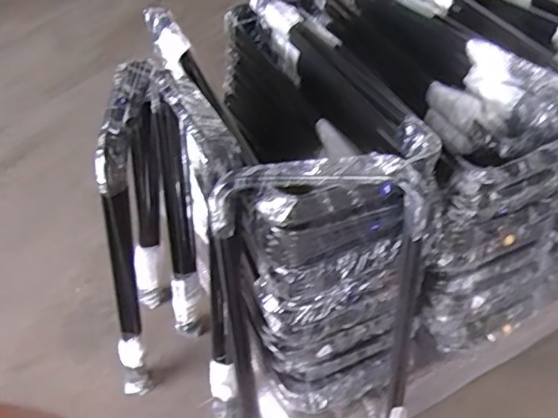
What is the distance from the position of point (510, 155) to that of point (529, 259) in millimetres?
354

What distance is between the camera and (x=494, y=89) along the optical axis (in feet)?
4.040

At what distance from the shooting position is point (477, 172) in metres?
1.054

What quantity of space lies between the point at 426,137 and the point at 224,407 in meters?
0.893

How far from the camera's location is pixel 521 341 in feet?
5.016

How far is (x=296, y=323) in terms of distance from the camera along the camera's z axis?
3.662 feet

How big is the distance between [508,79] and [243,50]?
2.427 ft

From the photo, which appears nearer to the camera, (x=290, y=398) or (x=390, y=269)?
(x=390, y=269)

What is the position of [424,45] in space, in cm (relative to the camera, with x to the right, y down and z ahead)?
(42.4, -47.4, 158.7)

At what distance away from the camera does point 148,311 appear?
5.690ft

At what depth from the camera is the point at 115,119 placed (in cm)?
99.9

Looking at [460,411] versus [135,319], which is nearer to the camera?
[135,319]

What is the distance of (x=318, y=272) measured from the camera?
100.7cm

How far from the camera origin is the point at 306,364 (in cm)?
127.4

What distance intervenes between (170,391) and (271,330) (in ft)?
1.666

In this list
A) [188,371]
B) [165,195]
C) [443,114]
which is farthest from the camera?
[188,371]

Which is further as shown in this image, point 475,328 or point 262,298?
point 475,328

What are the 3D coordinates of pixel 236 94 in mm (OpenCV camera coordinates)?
(-129, -351, 1671)

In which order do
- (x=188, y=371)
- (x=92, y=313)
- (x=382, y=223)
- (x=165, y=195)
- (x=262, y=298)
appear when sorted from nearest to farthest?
(x=382, y=223) → (x=262, y=298) → (x=165, y=195) → (x=188, y=371) → (x=92, y=313)

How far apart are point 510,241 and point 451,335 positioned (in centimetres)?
28.5

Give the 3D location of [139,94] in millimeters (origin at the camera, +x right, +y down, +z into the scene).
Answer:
(-288, -236, 1122)

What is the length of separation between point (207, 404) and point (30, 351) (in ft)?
2.065

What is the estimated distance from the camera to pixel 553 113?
1.109 m
